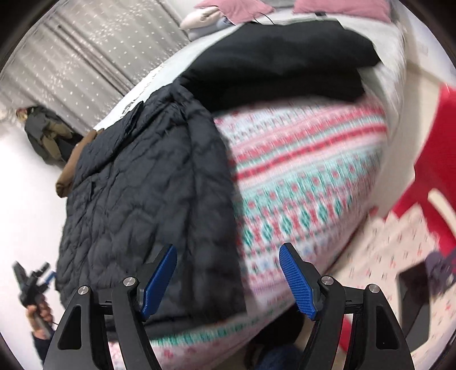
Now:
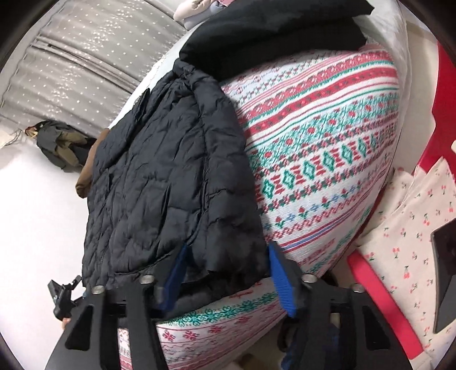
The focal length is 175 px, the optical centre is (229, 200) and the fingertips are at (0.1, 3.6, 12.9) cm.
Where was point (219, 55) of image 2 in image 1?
[218, 85]
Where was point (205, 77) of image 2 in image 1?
[202, 110]
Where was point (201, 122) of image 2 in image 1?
[193, 160]
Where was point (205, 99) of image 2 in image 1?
[199, 136]
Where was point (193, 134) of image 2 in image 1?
[184, 172]
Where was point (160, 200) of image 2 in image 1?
[147, 235]
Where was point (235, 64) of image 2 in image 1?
[233, 97]
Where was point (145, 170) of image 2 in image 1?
[134, 196]
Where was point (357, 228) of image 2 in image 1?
[325, 270]
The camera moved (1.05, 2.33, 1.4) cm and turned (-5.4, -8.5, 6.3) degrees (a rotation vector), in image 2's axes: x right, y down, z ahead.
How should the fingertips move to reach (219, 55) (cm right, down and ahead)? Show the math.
In image 1: (218, 85)
Lens distortion: too large to triangulate
Depth by eye ≈ 19.0 cm
Right of the camera ≈ -1.5 cm
Down from the camera ≈ -21.3 cm
From the fingertips = (right, down, depth) - fingertips = (-1.5, -21.3, 19.0) - (0.1, 3.6, 12.9) = (-1.6, -24.9, 6.1) cm
Between the fingers? no
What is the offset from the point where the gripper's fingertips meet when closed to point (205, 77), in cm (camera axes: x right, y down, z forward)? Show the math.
In image 1: (202, 110)
Lens distortion: too large to triangulate
Depth by eye ≈ 19.3 cm
Right of the camera ≈ -3.2 cm
Down from the camera ≈ -16.7 cm
From the fingertips = (right, down, depth) - fingertips = (-3.2, -16.7, 19.3) - (0.1, 3.6, 12.9) = (-3.3, -20.3, 6.4) cm
Between the fingers? no
